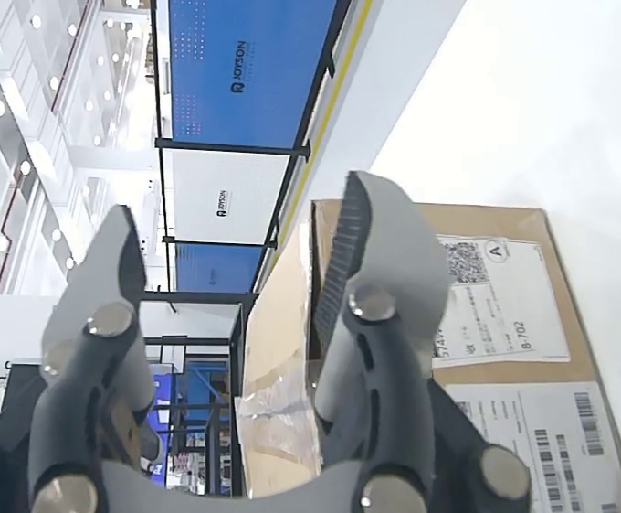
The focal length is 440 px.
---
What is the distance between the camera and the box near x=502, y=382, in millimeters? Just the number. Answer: 263
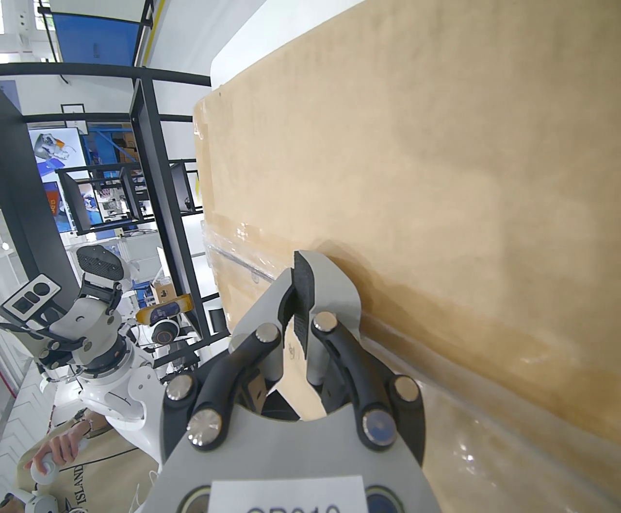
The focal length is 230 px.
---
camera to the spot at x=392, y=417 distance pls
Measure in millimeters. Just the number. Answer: 60
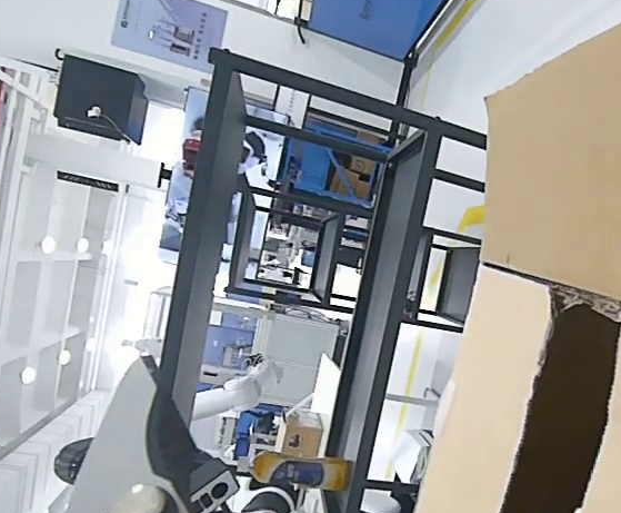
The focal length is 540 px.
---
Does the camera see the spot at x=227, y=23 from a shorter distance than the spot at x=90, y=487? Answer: no
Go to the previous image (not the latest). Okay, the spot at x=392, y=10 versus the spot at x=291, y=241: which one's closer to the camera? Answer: spot at x=392, y=10
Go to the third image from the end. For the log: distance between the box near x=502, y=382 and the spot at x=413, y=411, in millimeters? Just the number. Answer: 211
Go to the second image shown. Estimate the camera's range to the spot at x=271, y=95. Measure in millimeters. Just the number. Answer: 125
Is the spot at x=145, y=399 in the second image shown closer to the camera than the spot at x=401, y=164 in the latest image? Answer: yes
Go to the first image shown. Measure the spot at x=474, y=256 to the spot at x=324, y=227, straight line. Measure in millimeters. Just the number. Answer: 97
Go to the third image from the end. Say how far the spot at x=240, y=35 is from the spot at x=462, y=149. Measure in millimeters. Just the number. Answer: 2400
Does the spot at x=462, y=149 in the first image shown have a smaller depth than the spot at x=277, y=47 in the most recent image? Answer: yes
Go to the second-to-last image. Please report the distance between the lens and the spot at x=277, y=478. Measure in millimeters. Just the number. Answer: 52
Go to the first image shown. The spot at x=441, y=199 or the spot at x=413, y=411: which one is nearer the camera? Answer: spot at x=413, y=411
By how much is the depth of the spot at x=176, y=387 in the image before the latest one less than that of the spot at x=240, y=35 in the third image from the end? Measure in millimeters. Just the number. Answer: 2362
